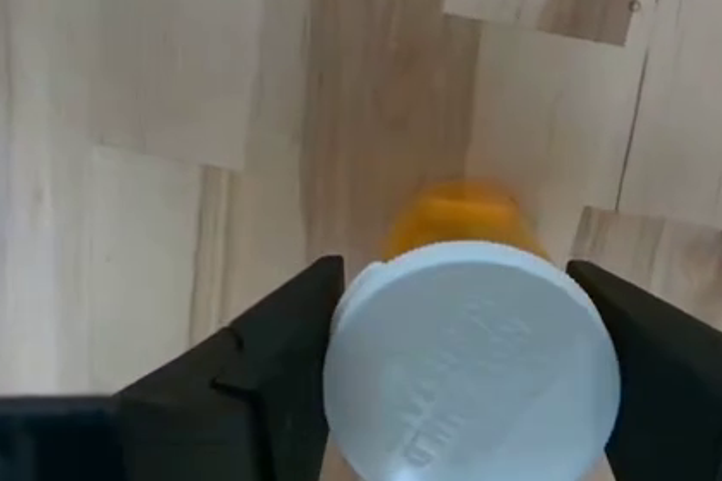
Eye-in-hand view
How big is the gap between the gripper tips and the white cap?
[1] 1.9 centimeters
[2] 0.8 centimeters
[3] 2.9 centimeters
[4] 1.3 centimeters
[3]
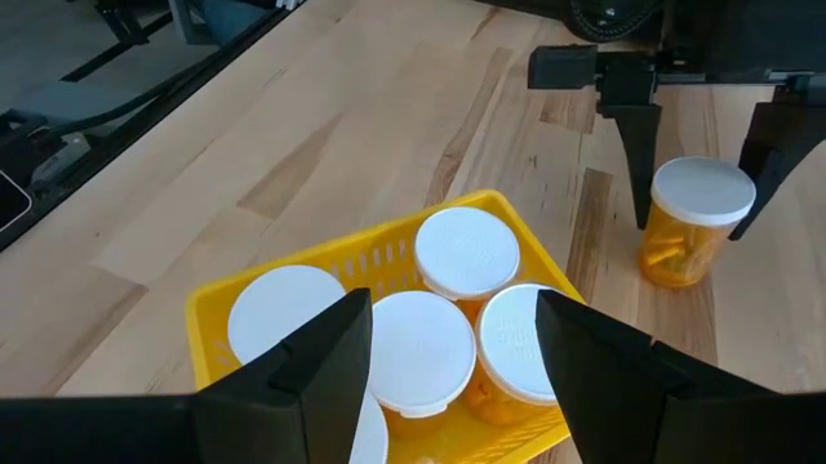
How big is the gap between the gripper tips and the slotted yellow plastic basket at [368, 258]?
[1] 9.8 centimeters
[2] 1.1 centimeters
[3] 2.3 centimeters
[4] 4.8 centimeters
[1]
